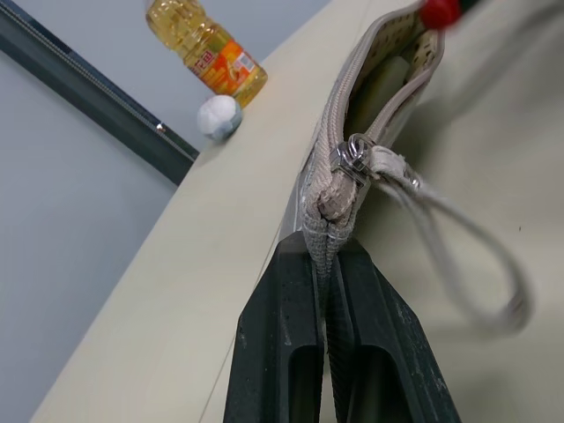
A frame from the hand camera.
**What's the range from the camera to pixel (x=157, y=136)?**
884 mm

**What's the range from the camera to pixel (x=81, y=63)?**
782 mm

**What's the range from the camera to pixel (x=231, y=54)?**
597 mm

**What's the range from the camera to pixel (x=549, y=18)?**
188 mm

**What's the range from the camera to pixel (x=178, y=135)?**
903 mm

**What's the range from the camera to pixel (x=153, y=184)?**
919 mm

